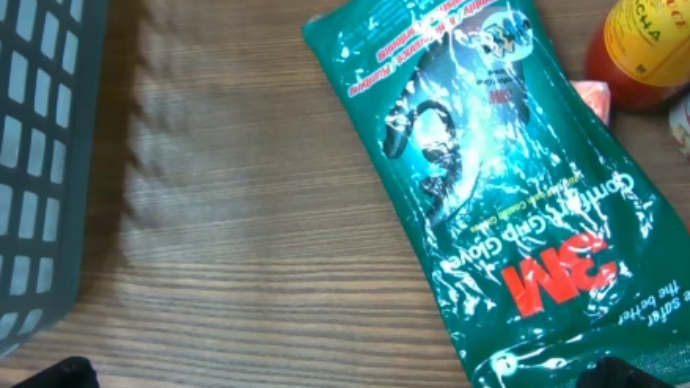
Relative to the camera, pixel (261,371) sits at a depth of 33 centimetres.
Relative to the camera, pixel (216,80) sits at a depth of 37 centimetres.
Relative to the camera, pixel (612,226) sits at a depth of 26 centimetres.
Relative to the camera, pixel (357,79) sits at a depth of 33 centimetres.
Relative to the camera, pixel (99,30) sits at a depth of 37 centimetres.
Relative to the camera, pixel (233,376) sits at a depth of 33 centimetres.
